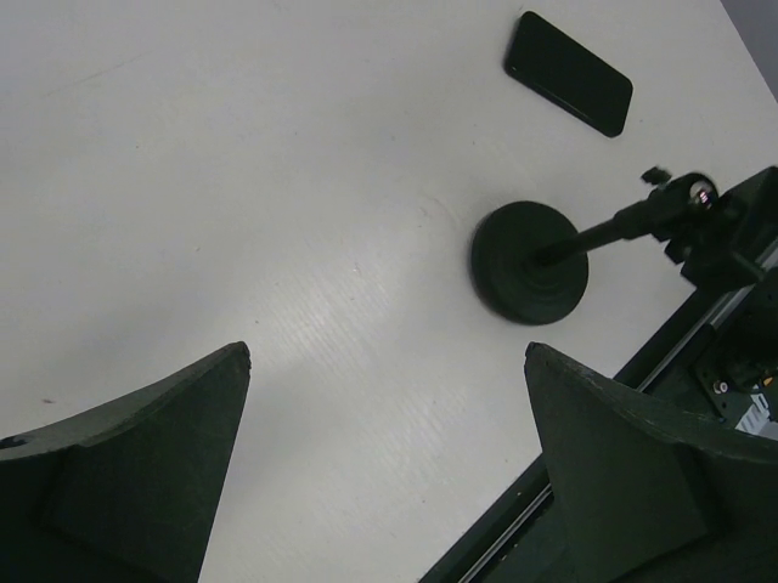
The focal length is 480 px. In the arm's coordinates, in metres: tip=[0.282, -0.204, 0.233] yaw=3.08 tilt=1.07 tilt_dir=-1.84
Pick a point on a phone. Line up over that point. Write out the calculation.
Phone: pixel (547, 61)
Where the gripper would land: (284, 363)
Gap right in the picture ~ 0.240 m
Gap up in the picture ~ 0.295 m
Picture right, in the arm's axes = (cos(yaw), sin(yaw)) = (cos(3.08), sin(3.08)) = (-0.998, 0.062)
Picture up, in the arm's axes = (-sin(yaw), cos(yaw)) = (-0.062, -0.998)
Move = gap right * picture right + gap up * picture up = 0.240 * (-0.998, 0.062) + 0.295 * (-0.062, -0.998) = (-0.258, -0.280) m
Target = tip + move = (0.282, -0.204) + (-0.258, -0.280) = (0.024, -0.484) m
Length of the move = sqrt((-0.258)**2 + (-0.280)**2) = 0.381 m
Lined up before the move (within 0.02 m)? 0.381 >= 0.02, so no
